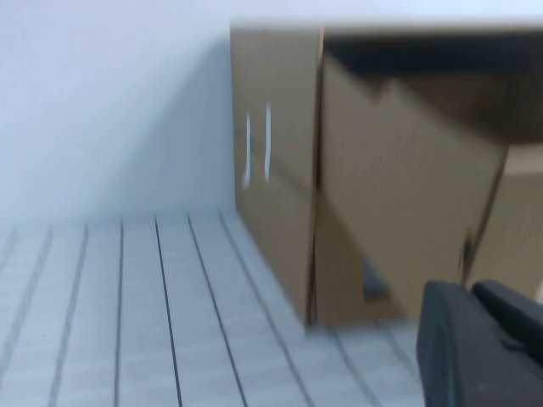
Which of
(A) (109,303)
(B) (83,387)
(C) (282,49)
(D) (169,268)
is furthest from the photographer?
(D) (169,268)

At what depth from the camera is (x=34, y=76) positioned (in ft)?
2.072

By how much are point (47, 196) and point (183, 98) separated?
225 mm

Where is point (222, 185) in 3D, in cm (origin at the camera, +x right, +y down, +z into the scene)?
(-6.3, -3.6, 74.1)

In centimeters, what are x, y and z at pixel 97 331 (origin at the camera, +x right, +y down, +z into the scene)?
(-15.6, 11.3, 48.0)

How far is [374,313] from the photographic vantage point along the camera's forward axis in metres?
0.481

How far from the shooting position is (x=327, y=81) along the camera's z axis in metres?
0.393

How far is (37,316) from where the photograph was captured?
0.505 m

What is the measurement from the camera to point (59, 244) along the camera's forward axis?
66.6 cm

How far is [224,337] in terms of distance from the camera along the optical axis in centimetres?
47.2

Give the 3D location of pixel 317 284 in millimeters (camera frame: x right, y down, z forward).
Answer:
(46, 66, 455)

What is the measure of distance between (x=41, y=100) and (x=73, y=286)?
244mm

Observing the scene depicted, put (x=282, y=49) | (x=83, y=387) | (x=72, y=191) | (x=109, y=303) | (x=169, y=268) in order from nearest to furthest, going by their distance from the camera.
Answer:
(x=83, y=387), (x=282, y=49), (x=109, y=303), (x=169, y=268), (x=72, y=191)

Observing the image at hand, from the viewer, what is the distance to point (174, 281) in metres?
0.569

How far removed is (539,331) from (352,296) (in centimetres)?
38.5

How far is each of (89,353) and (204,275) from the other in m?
0.165

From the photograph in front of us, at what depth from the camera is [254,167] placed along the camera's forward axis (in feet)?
1.989

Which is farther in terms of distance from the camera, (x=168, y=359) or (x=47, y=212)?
(x=47, y=212)

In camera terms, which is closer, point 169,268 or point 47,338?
point 47,338

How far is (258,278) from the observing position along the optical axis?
1.884 feet

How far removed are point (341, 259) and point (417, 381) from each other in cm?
11.5

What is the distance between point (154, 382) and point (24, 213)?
1.283 ft

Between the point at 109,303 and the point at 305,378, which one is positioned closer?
the point at 305,378
